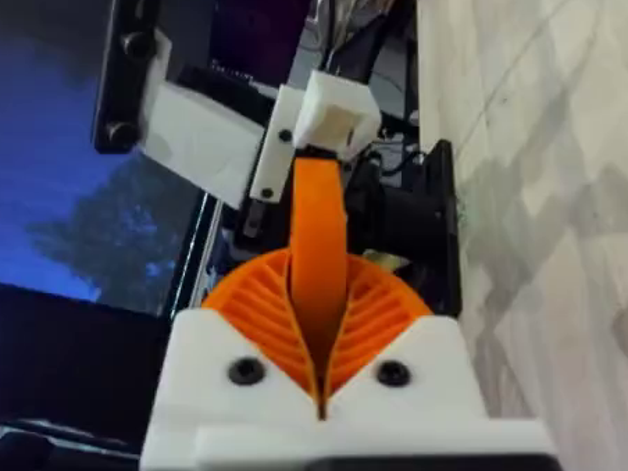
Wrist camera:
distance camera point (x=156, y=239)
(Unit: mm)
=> The range from the camera to point (x=156, y=239) is 2526 mm.
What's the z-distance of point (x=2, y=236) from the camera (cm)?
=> Point (x=2, y=236) lies at roughly 233.0 cm from the camera.
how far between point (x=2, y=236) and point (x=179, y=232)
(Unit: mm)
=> Straight-line distance, point (x=2, y=236) to point (x=179, y=232): 799 mm.
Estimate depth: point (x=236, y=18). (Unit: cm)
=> In this image, the depth of point (x=236, y=18) is roughly 194.5 cm.
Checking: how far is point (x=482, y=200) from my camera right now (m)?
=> From where the picture was taken, point (x=482, y=200) is about 0.436 m away.
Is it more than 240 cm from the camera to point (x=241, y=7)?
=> No
